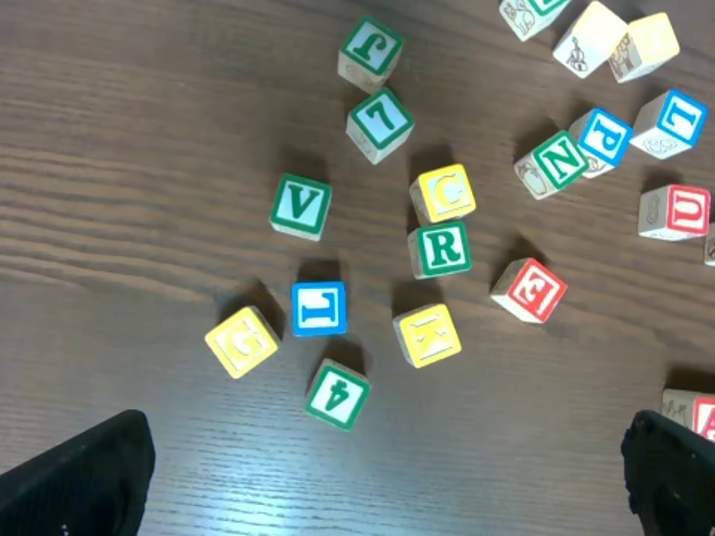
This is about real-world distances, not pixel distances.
- the spot at x=404, y=445 distance from the spot at x=611, y=233: 0.203 m
- distance camera to the spot at x=568, y=463: 0.314 m
- depth of the spot at x=611, y=233: 0.328 m
- distance camera to the spot at x=519, y=381: 0.315 m
- the spot at x=248, y=43 depth estimate: 0.319 m
- the spot at x=54, y=435 camera depth: 0.292 m
- the spot at x=404, y=445 distance from viewpoint: 0.307 m
- the spot at x=377, y=302 camera depth: 0.312 m
